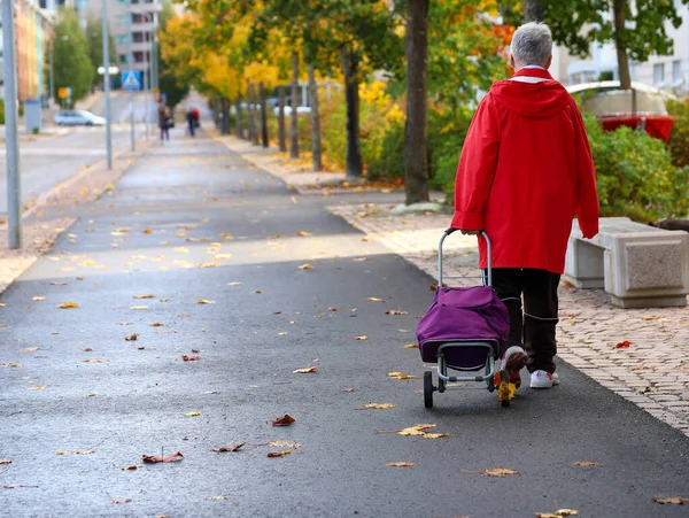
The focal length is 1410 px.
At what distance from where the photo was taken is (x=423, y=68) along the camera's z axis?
67.5 feet

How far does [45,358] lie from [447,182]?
11.9 metres

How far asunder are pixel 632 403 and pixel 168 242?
10.4m

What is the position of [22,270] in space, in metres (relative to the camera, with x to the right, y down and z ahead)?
(-3.03, 0.11, 13.29)

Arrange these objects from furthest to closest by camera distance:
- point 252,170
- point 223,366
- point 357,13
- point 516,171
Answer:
point 252,170, point 357,13, point 223,366, point 516,171

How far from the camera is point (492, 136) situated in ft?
21.9

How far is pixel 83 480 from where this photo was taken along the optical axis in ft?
17.5

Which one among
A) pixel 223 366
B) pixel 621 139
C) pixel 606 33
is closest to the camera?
pixel 223 366

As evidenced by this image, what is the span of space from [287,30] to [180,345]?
714 inches

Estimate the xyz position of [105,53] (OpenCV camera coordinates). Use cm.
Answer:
(-679, -583, 4003)

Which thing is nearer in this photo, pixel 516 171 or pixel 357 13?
pixel 516 171

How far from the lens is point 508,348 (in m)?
6.88

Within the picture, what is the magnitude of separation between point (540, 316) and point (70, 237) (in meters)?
11.1

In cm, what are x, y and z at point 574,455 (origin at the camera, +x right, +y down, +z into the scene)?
(91, 78, 561)

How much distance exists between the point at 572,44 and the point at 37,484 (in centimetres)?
1692

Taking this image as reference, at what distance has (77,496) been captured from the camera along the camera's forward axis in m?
5.09

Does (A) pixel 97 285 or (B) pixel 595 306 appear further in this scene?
(A) pixel 97 285

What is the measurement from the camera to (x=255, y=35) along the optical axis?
2534 centimetres

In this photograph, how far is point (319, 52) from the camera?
29.0m

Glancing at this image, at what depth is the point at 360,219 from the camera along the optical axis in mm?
19141

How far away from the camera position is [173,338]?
914 centimetres

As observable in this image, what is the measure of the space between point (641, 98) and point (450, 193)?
529cm

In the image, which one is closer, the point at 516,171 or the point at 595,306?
the point at 516,171
